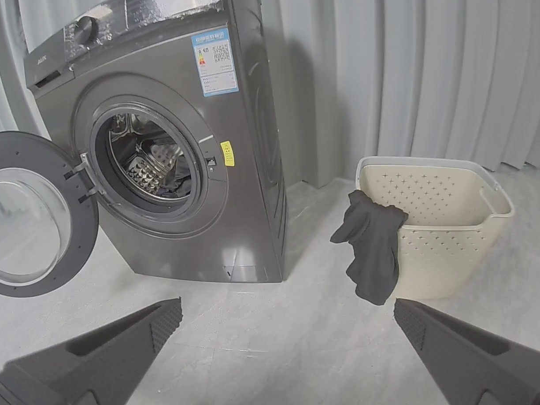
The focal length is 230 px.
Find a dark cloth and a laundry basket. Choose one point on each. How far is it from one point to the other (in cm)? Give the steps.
Dark cloth: pixel (371, 225), depth ≈ 44.1 cm
Laundry basket: pixel (456, 206), depth ≈ 62.7 cm
Offset in the image plane ≈ 37.9 cm
Depth offset = 62.7 - 44.1 = 18.6 cm
Straight-line distance = sqrt(offset in the image plane^2 + depth offset^2) = sqrt(37.9^2 + 18.6^2) = 42.2 cm
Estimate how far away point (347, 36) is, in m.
0.804
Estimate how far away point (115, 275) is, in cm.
79.4
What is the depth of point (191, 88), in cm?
38.5
